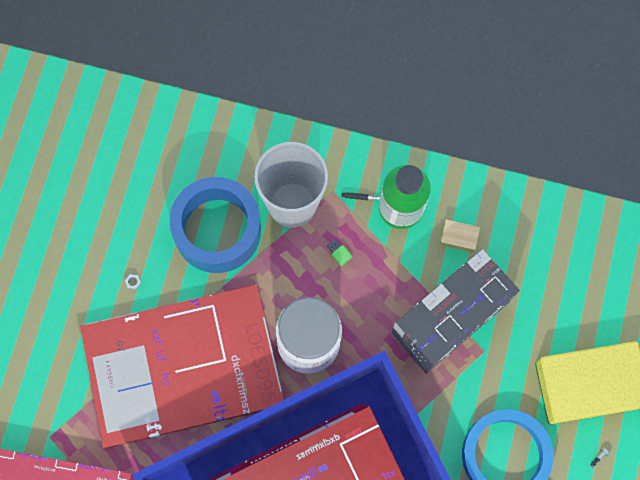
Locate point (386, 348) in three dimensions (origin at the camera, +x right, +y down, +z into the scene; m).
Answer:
(0.077, 0.125, 1.317)

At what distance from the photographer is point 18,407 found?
129.6 centimetres

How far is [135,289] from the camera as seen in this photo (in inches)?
52.32

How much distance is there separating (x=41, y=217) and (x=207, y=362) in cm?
26.8

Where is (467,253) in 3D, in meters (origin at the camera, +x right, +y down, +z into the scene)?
(0.174, 0.016, 1.348)

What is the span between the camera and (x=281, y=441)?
4.220 ft

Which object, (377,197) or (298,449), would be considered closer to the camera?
(298,449)

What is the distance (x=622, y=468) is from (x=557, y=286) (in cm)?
21.9

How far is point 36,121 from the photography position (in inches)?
54.43

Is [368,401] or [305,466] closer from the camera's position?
[305,466]

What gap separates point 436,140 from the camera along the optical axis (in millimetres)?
2260

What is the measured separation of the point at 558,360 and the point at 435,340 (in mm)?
148

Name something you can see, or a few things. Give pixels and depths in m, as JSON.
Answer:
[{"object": "block", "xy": [459, 236], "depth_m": 1.337}, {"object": "plug", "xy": [339, 252], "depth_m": 1.336}]

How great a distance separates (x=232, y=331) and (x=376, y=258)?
190 mm

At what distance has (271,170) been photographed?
4.271 feet

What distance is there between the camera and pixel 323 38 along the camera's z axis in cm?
231.2

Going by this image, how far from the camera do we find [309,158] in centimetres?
128.1

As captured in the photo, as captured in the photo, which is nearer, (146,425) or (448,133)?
(146,425)
